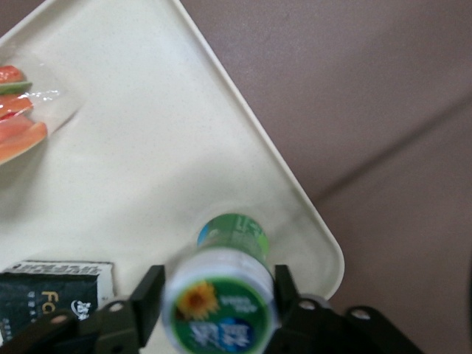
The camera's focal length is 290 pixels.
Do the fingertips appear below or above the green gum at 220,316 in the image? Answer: Above
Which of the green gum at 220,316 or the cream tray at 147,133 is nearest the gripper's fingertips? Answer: The green gum
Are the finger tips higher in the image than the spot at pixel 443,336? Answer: Yes
